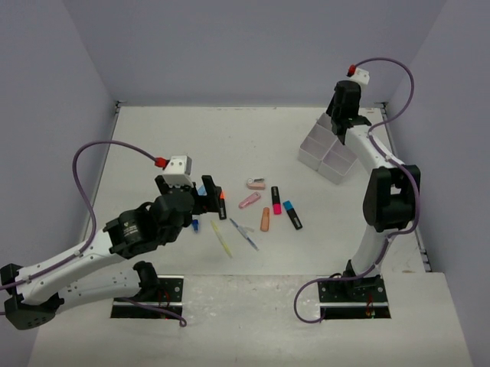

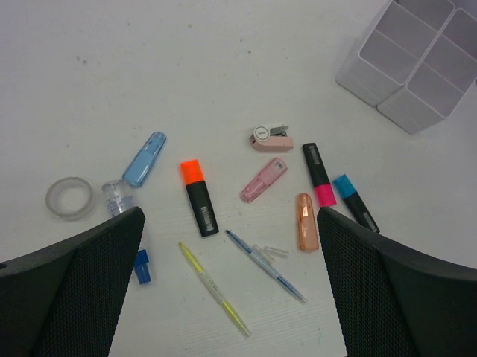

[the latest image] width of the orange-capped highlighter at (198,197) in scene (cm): 2.7
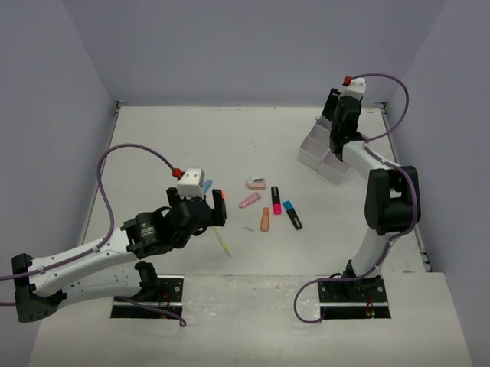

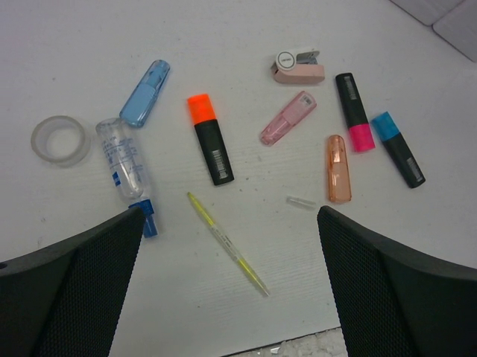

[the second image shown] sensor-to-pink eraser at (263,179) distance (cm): 42.1
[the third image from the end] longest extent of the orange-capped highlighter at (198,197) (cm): 10.4
